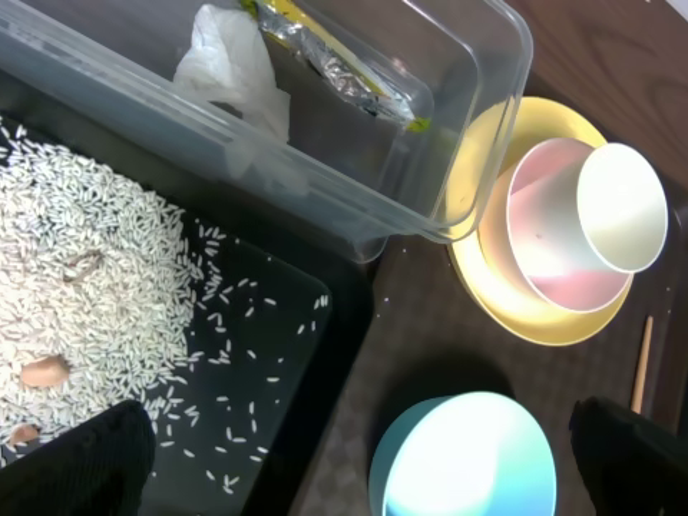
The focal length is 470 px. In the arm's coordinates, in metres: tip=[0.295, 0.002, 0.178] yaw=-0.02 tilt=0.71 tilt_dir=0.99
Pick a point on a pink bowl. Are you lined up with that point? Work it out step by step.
Pink bowl: at (581, 291)
Going straight down, the gripper lands at: (221, 357)
Gap right in the image ≈ 0.224 m
Gap up in the image ≈ 0.040 m
Image right, in the arm's axes = (cos(yaw), sin(yaw)) = (cos(-0.02), sin(-0.02)) = (1.000, -0.020)
Image up, in the arm's axes = (-sin(yaw), cos(yaw)) = (0.020, 1.000)
Move = gap right · image right + gap up · image up = 0.224 · (1.000, -0.020) + 0.040 · (0.020, 1.000) = (0.225, 0.036) m
New position = tip + move = (0.295, 0.002) + (0.225, 0.036) = (0.520, 0.038) m
Length of the move = √(0.225² + 0.036²) = 0.228 m
Lined up (within 0.02 m)? 0.228 ≥ 0.02, so no
